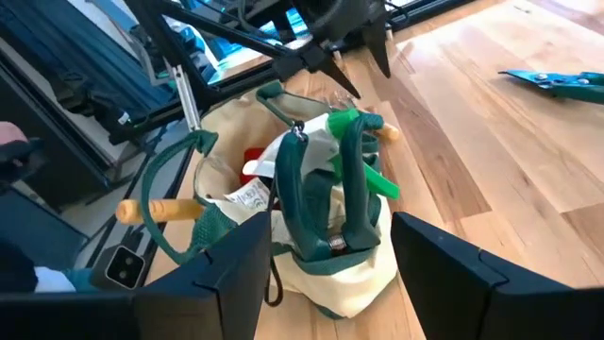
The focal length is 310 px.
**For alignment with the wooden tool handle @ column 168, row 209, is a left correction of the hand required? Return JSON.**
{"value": true}

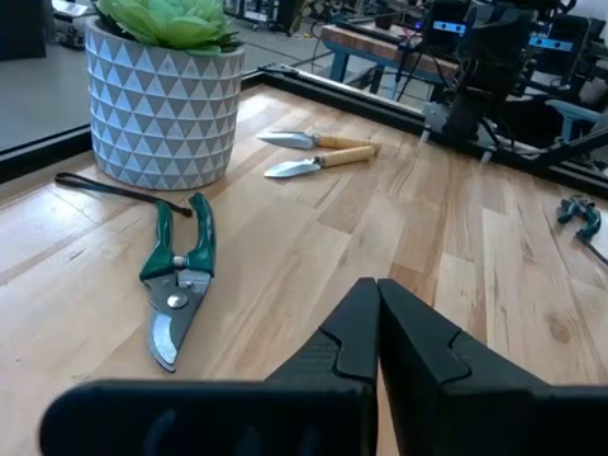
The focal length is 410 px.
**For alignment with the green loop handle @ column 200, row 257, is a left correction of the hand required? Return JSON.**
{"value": true}

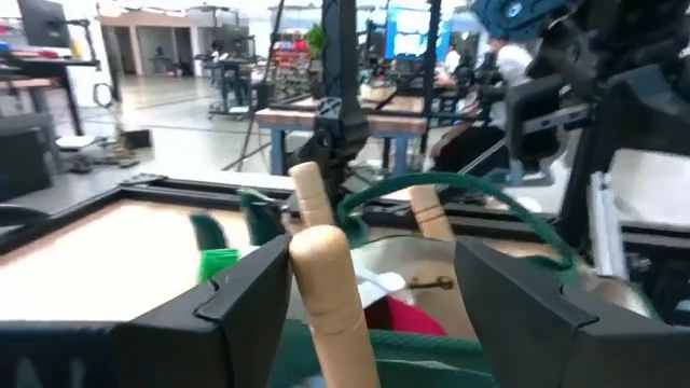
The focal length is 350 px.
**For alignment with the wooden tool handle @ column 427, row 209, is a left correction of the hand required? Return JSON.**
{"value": false}

